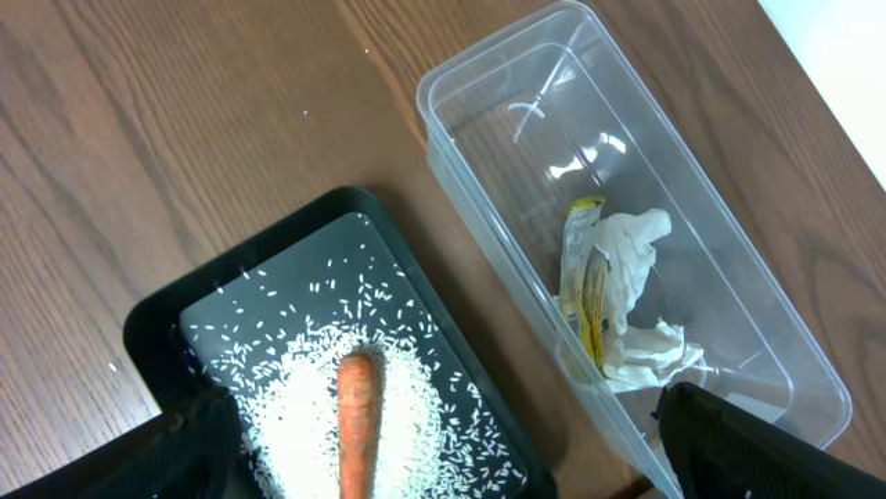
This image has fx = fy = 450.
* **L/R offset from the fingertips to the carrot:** left by 60mm
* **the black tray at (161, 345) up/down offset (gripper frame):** down by 128mm
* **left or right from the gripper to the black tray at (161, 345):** left
